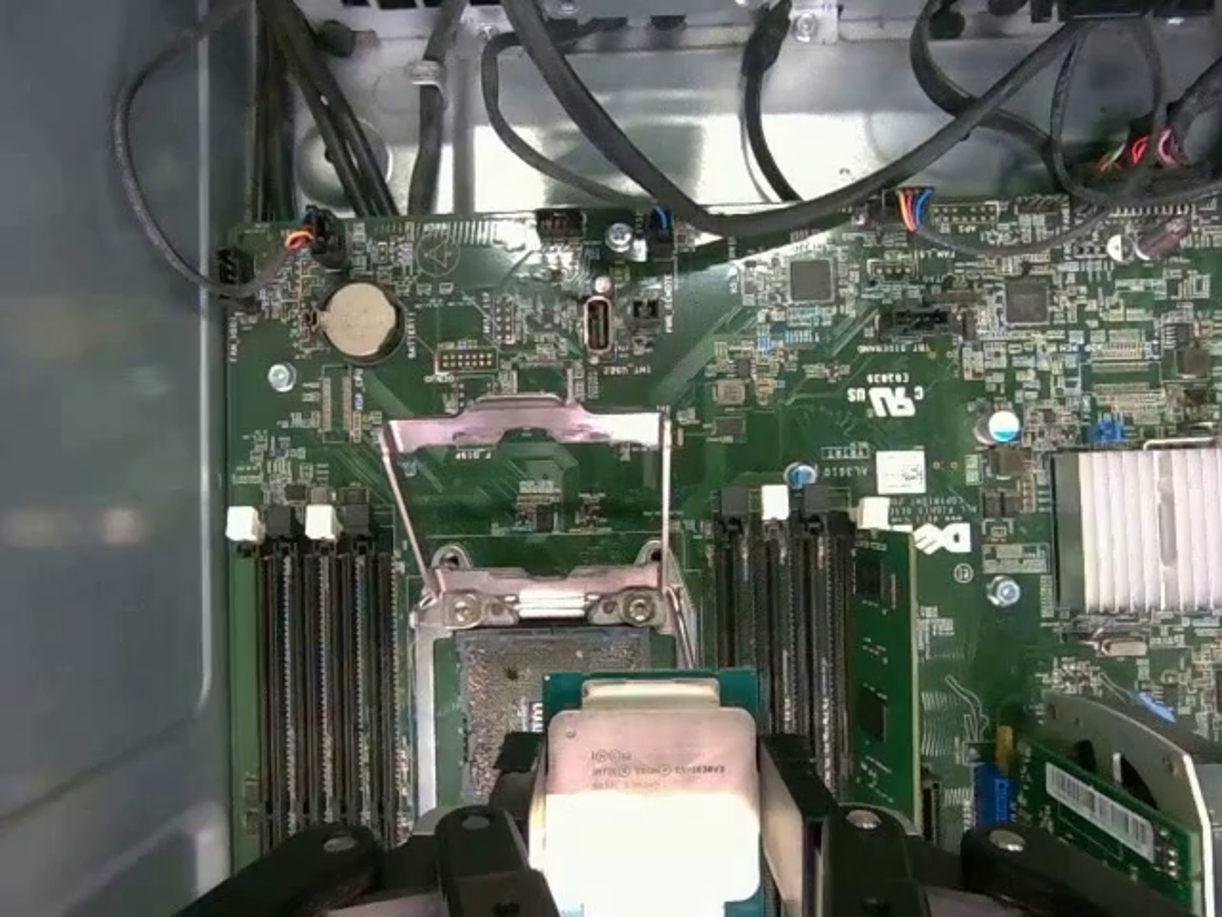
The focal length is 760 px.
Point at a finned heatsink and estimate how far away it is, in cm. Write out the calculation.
Location: (1146, 526)
Edges: (1137, 451), (1137, 612)
Apparent size = 612 - 451 = 161 px
Physical size: about 4.2 cm
Distance from the camera = focal length * physical size / apparent size = 760 * 4.2 / 161 = 19.8 cm
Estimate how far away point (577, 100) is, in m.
0.154
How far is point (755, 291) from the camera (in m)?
0.206
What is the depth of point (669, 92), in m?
0.223
